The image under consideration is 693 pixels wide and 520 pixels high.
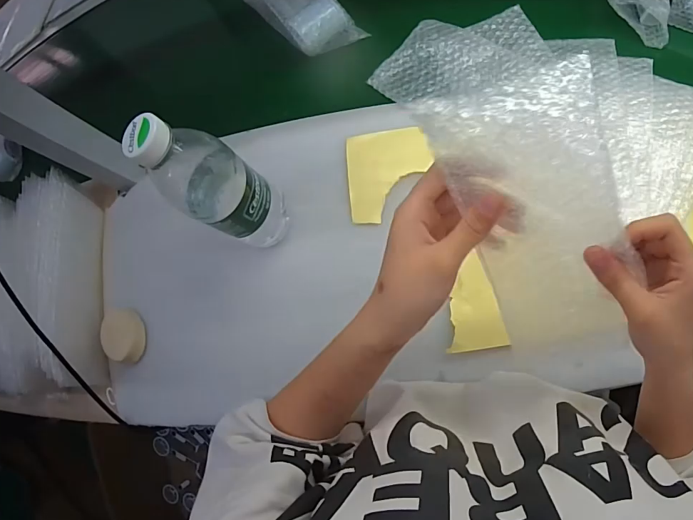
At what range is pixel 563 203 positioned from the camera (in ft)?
0.737

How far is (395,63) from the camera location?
472mm

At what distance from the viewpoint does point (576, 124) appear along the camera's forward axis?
8.00 inches

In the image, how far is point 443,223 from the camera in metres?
0.295

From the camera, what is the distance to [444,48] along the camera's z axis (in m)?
0.449

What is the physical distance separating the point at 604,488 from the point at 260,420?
10.25 inches

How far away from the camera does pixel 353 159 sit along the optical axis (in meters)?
0.464

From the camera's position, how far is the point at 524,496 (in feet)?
0.666

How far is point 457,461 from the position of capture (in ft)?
0.796

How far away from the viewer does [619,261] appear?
0.228 meters

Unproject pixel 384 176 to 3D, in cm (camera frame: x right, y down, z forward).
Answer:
(3.8, -8.8, 45.8)

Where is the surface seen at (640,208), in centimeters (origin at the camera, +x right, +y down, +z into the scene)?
(26.3, -5.1, 33.1)

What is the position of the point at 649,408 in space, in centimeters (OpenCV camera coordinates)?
(21.6, 11.2, 25.2)
